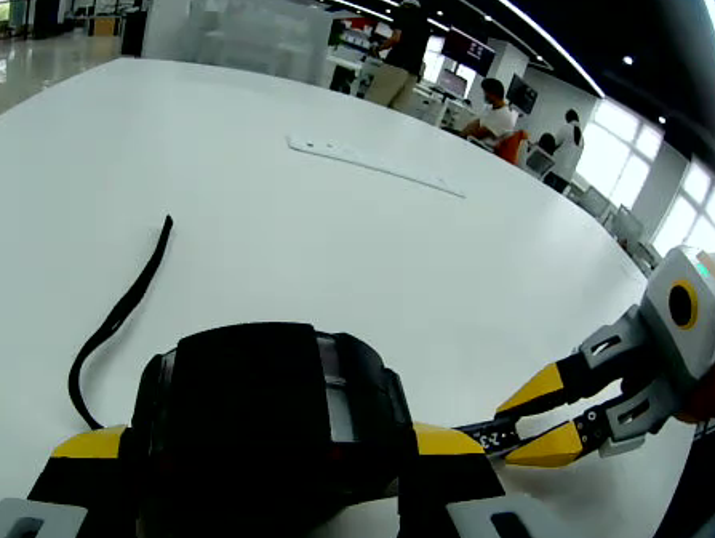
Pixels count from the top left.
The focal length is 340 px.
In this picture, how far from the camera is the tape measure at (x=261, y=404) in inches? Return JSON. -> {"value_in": 2.5}
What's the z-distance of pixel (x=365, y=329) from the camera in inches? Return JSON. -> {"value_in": 8.6}
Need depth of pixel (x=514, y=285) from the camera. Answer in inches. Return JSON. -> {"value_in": 14.0}
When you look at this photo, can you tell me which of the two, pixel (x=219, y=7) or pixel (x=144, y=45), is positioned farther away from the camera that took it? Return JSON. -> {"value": "pixel (x=144, y=45)"}
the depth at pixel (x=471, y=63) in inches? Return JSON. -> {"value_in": 129.0}
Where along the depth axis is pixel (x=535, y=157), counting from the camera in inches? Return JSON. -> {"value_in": 140.8}
